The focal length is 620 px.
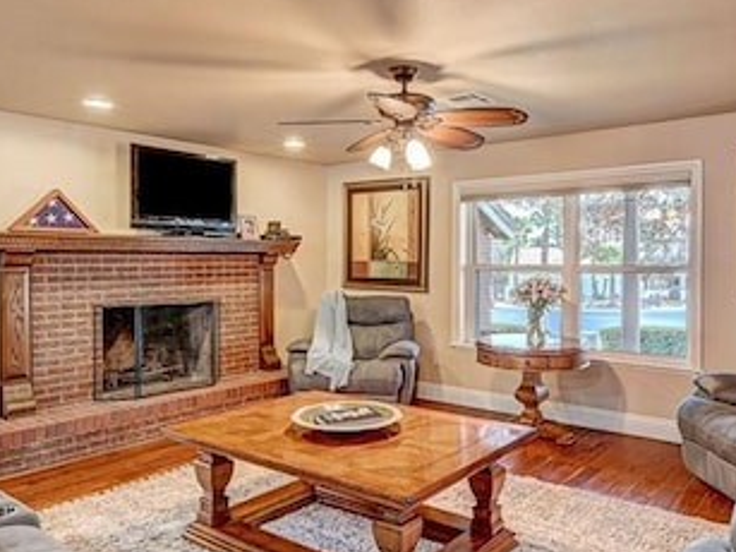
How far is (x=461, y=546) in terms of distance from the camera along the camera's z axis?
2690mm

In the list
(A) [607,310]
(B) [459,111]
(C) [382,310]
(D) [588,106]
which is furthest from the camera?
(C) [382,310]

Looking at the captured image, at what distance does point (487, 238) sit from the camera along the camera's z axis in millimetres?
5570

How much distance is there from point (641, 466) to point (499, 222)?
238 cm

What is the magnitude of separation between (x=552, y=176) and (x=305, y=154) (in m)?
2.37

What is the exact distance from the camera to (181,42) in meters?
2.91

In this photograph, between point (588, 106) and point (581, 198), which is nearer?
point (588, 106)

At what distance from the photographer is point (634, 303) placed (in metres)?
4.75

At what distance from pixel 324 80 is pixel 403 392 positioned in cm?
273

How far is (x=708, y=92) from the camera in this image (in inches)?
143

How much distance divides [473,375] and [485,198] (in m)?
1.59

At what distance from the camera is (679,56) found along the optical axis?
9.81ft

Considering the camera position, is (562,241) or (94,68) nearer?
(94,68)

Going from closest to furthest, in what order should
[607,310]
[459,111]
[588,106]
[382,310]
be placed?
[459,111] < [588,106] < [607,310] < [382,310]

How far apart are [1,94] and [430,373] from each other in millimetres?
3994

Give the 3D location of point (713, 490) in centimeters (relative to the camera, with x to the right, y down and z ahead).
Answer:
(196, 121, 346)

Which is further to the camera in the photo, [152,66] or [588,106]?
[588,106]

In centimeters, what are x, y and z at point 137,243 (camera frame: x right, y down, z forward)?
(-173, -25, 484)

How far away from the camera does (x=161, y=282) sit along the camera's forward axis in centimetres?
520

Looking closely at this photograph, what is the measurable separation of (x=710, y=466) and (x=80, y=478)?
363 cm

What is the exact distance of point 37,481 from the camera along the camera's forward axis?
12.6 ft

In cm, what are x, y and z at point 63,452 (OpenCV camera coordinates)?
(-197, 114, 421)

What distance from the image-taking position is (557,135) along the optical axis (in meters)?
4.93
